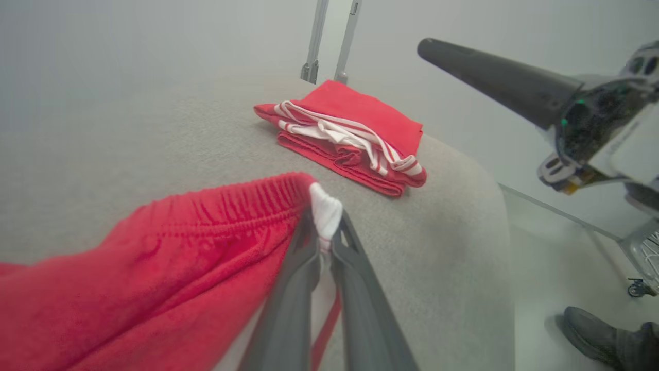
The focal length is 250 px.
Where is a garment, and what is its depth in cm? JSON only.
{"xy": [342, 128], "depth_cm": 26.1}
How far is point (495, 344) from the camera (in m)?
0.18
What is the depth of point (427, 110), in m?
0.86
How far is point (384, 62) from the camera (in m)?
0.83
